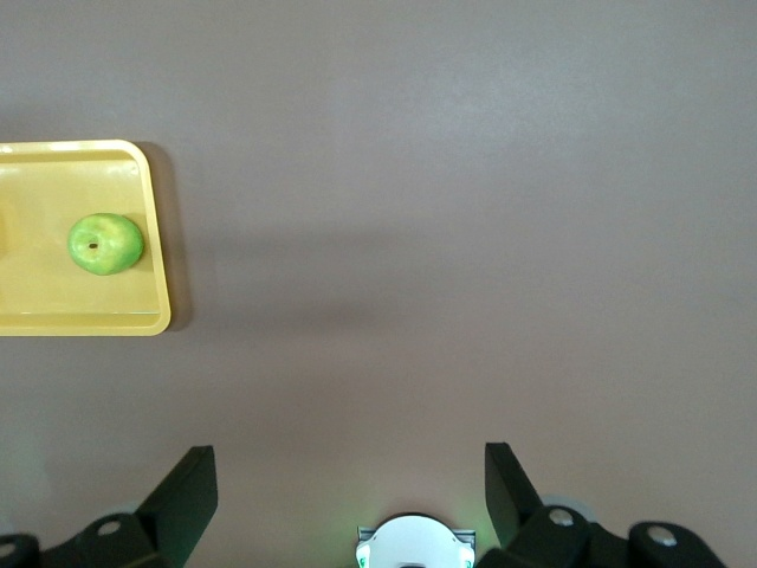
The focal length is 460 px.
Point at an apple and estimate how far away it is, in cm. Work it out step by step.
Location: (107, 243)
Opposite edges: (105, 213), (105, 275)
Size in pixels = 275 - 213 = 62 px
True size ≈ 7.8 cm
Depth = focal length * true size / size in pixels = 460 * 7.8 / 62 = 57.9 cm
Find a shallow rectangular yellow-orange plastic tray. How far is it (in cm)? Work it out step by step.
Location: (56, 184)
Opposite edges: (85, 141), (85, 334)
Size in pixels = 334 - 141 = 193 px
True size ≈ 26.7 cm
Depth = focal length * true size / size in pixels = 460 * 26.7 / 193 = 63.6 cm
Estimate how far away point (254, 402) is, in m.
0.69
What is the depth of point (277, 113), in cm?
57.4
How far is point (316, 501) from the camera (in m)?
0.73
